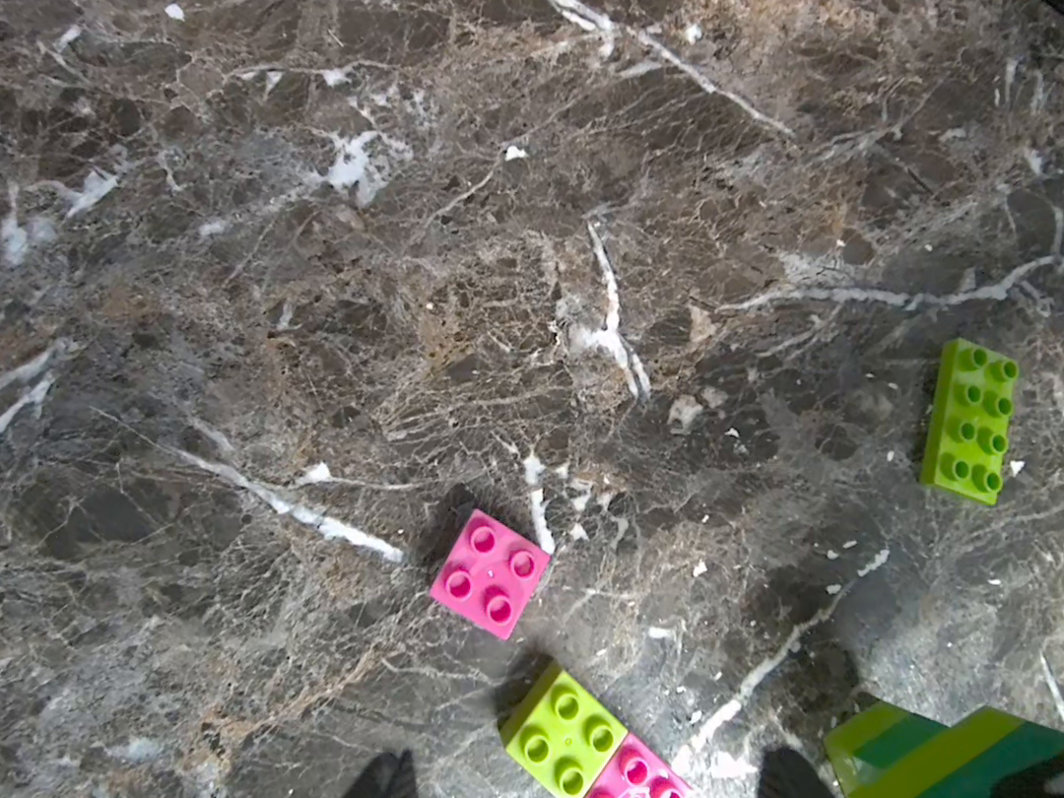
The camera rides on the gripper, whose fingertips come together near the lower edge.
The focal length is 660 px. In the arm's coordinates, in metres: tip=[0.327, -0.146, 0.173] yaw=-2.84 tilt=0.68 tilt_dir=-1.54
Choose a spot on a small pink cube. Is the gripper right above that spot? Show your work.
Small pink cube: at (497, 562)
Going straight down, the gripper lands at: (490, 636)
Error right in the picture ≈ 0.001 m
Error up in the picture ≈ 0.024 m
Picture right, in the arm's axes = (cos(yaw), sin(yaw)) = (cos(-2.84), sin(-2.84)) = (-0.955, -0.297)
Picture up, in the arm's axes = (-sin(yaw), cos(yaw)) = (0.297, -0.955)
Move = error right × picture right + error up × picture up = 0.001 × (-0.955, -0.297) + 0.024 × (0.297, -0.955) = (0.006, -0.023) m
Goal = tip + move = (0.327, -0.146) + (0.006, -0.023) = (0.333, -0.169) m
Length of the move = √(0.006² + (-0.023)²) = 0.024 m
Lined up (within 0.02 m)? 0.024 ≥ 0.02, so no
